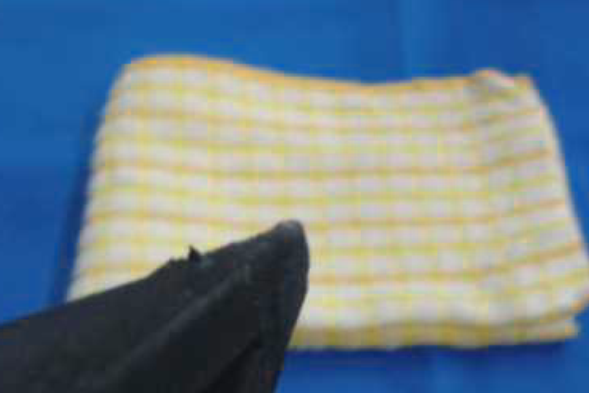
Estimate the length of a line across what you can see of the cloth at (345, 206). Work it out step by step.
Actual span ~ 18.3 cm
Edges: (89, 194), (576, 217)
Span in the image = sqrt((576 - 89)**2 + (217 - 194)**2) = 488 px
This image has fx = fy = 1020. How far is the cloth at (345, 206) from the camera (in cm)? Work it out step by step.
Distance from the camera = focal length * actual span / span in the image = 1020 * 18.3 / 488 = 38.2 cm
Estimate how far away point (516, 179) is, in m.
0.405
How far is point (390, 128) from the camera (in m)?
0.426
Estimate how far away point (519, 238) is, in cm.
38.7
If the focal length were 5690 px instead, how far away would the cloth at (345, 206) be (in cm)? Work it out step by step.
Distance from the camera = focal length * actual span / span in the image = 5690 * 18.3 / 488 = 213.4 cm
